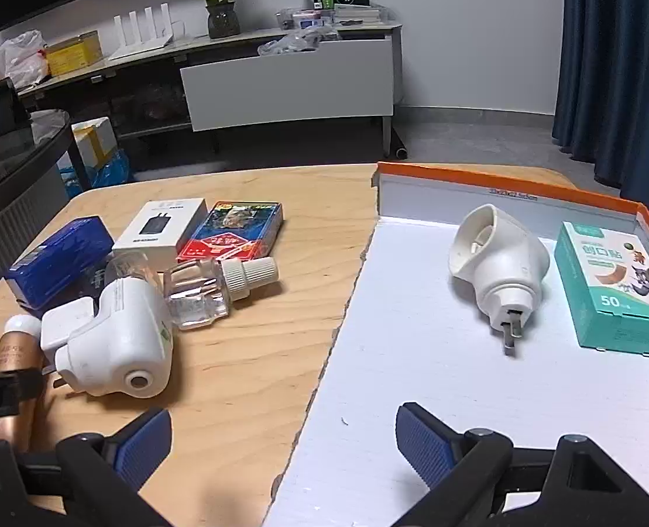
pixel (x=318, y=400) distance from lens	8 in
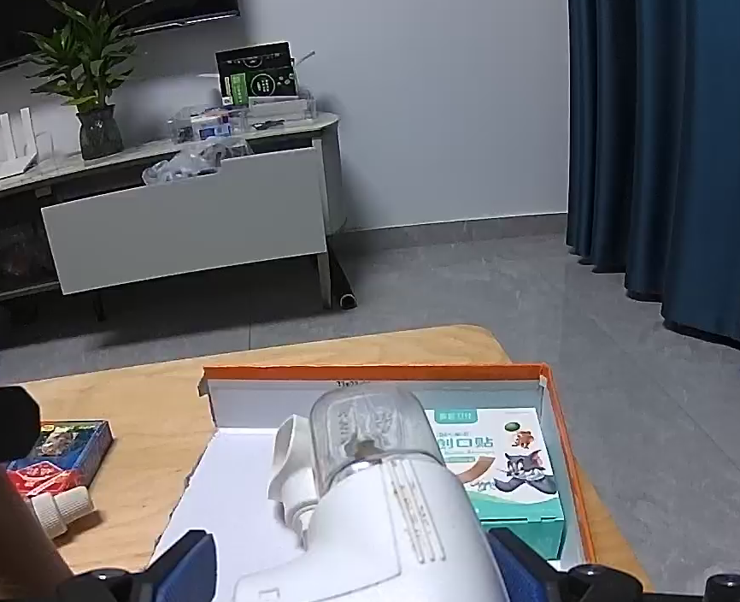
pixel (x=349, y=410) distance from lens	5 in
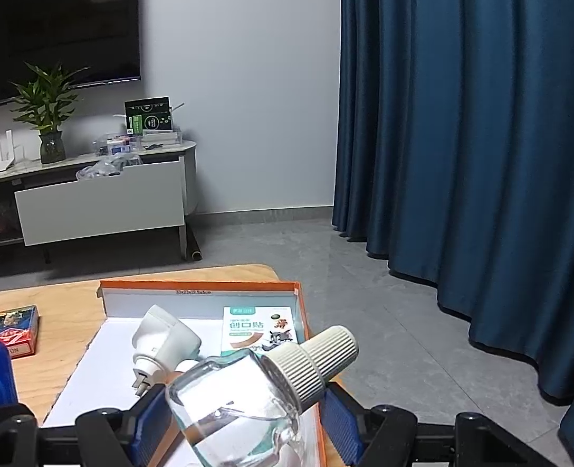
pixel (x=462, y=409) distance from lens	30 in
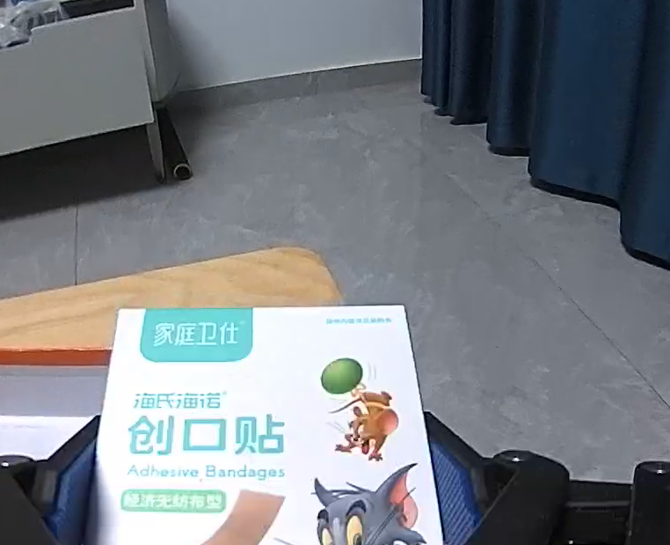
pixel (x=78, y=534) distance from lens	4 in
